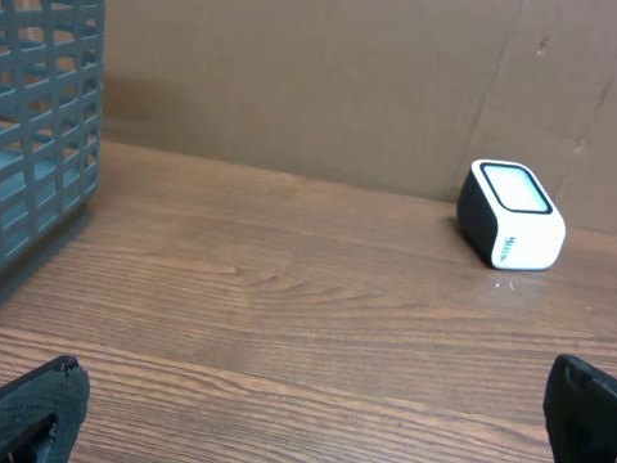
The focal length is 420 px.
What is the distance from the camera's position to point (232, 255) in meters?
0.422

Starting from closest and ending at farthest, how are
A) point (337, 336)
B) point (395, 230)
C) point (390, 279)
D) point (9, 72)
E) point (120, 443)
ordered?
point (120, 443) → point (9, 72) → point (337, 336) → point (390, 279) → point (395, 230)

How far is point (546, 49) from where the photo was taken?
0.513m

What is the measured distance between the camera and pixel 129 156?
0.592 m

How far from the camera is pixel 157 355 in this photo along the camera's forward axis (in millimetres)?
301

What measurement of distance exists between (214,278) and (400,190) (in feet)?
1.146

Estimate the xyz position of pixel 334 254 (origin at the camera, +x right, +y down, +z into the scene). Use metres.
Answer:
(0.029, 0.024, 0.453)

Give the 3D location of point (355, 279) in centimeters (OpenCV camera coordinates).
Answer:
(4.7, 4.8, 41.8)

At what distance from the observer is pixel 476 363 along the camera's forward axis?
344mm

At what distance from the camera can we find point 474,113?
1.843 ft

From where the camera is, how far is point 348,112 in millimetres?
585

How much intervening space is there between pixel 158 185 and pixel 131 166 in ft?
0.227

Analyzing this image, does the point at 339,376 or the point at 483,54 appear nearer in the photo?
the point at 339,376

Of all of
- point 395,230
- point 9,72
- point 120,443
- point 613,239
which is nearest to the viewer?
point 120,443

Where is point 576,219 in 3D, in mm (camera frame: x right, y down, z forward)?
(397, -18, 615)

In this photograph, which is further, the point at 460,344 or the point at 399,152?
the point at 399,152

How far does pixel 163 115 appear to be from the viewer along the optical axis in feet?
2.047

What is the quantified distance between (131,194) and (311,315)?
0.914ft

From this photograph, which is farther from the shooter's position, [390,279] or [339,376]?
[390,279]

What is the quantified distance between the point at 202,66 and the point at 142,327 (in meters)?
0.402

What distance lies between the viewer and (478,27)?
0.512m

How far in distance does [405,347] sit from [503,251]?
196 millimetres

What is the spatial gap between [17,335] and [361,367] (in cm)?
25.3
